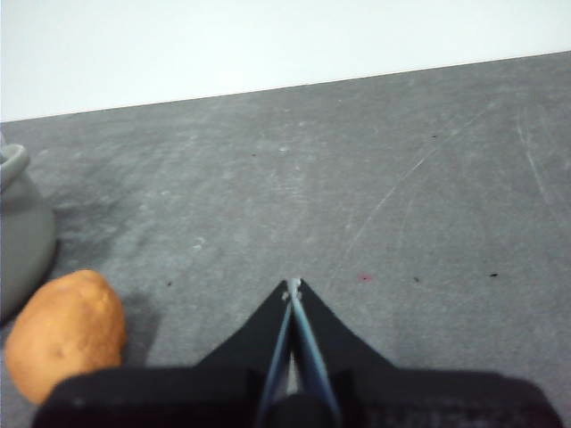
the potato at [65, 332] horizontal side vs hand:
Left.
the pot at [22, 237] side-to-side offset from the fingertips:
Left 21.0 centimetres.
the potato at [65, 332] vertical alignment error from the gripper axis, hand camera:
Down 7.6 centimetres.
